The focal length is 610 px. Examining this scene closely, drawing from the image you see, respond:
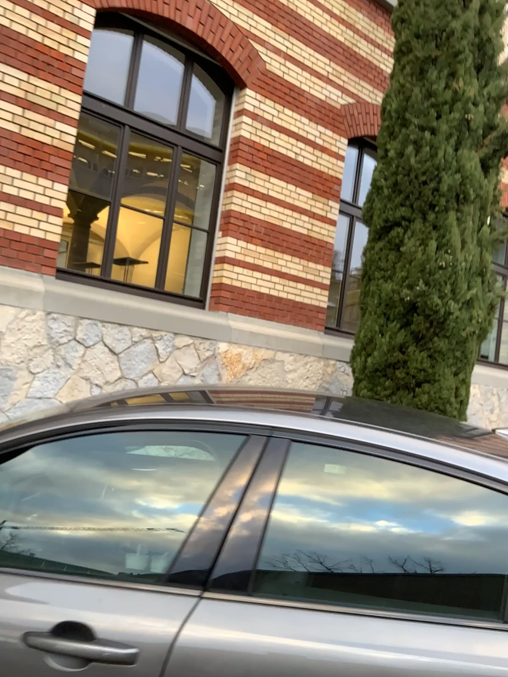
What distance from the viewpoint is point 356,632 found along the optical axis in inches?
49.8

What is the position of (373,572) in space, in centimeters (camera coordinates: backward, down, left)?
(-136, 52, -27)

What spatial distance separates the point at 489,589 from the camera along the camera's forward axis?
1.38 m

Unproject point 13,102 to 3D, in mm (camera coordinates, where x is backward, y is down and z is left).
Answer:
(-4790, -1863, 1899)

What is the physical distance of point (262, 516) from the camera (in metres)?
1.46

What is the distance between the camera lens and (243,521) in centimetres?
143

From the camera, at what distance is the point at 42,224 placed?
4959mm

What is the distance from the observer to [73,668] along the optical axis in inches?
50.7

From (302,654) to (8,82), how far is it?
15.9 ft

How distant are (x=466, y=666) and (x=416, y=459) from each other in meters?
0.44

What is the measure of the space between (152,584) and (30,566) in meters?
0.30

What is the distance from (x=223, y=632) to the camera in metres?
1.28

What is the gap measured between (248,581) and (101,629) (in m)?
0.33

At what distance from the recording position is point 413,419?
1653 millimetres

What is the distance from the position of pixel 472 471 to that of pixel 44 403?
13.2 ft

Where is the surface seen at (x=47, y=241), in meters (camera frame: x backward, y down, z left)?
(-4.99, -0.80, 1.70)

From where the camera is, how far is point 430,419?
167 cm

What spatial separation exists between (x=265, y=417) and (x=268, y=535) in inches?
11.4
